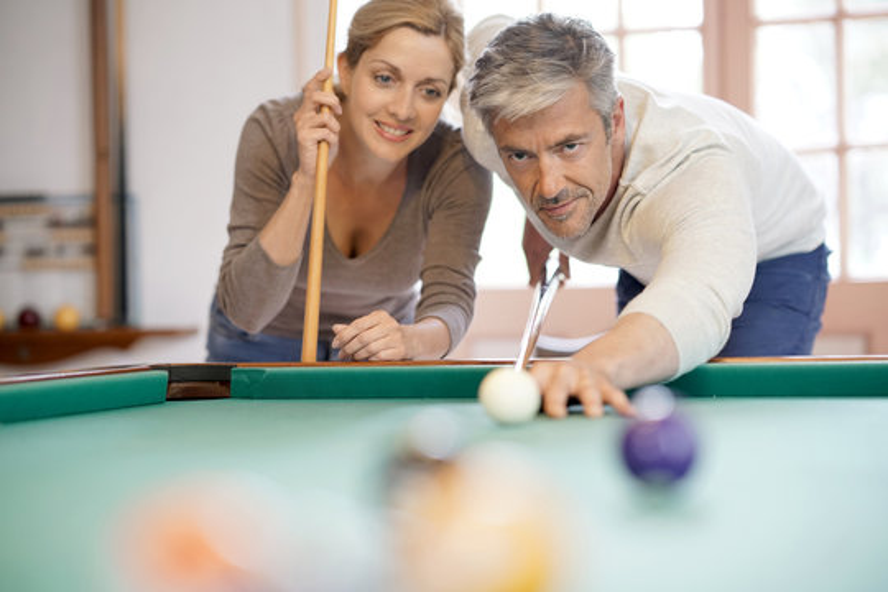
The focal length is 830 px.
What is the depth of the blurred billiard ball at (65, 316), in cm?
400.4
